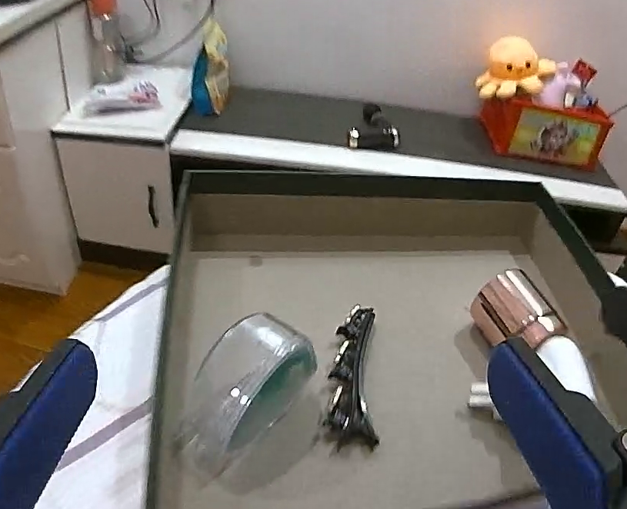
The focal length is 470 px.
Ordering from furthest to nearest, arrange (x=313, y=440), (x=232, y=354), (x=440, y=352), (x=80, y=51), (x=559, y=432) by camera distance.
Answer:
(x=80, y=51)
(x=440, y=352)
(x=313, y=440)
(x=232, y=354)
(x=559, y=432)

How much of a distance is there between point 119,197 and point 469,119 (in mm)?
979

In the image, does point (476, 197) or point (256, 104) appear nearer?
point (476, 197)

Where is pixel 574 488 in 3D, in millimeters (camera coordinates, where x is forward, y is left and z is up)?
(69, -48, -44)

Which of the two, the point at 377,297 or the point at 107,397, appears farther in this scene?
the point at 377,297

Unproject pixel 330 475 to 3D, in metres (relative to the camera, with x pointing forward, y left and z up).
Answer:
(0.224, -0.010, -0.113)

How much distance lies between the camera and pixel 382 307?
12.31 inches

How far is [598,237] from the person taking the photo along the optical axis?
1110 mm

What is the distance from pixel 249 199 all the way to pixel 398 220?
111 millimetres

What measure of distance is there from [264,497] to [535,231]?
0.942 feet

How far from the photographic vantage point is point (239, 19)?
1.142 meters

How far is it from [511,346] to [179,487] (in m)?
0.176

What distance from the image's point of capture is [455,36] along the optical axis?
3.748 ft

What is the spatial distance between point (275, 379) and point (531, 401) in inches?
5.50

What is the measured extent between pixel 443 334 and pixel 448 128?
3.357 ft

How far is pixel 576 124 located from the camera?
1067 millimetres

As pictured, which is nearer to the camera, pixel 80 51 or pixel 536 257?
pixel 536 257

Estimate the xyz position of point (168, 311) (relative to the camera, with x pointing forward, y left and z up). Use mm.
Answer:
(231, 73, -29)

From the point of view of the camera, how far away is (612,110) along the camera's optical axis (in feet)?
4.064

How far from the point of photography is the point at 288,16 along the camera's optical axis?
1134mm

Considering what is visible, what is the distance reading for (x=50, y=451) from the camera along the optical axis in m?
0.080

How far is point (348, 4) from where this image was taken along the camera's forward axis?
43.48 inches

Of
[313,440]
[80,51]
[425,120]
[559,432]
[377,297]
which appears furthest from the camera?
[425,120]
